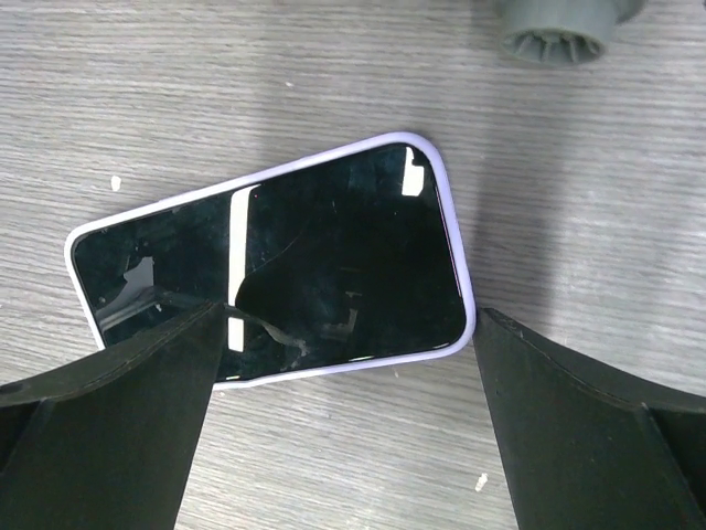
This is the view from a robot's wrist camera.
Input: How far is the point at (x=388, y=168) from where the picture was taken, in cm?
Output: 13.9cm
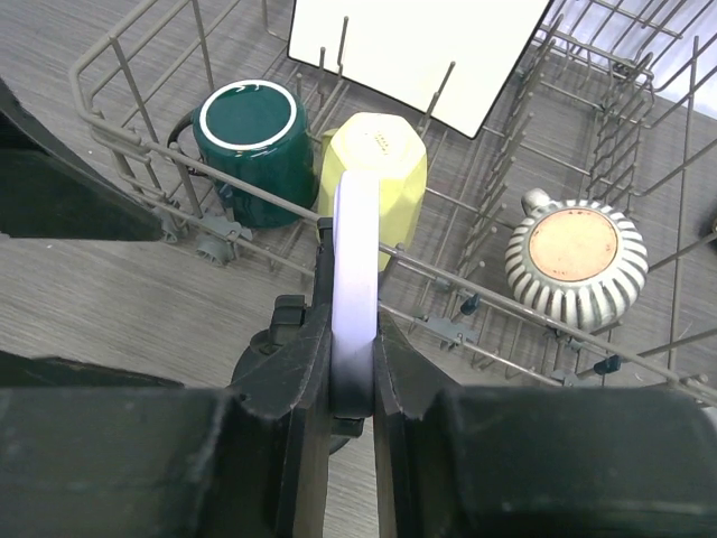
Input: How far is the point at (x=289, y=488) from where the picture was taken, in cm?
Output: 6.3cm
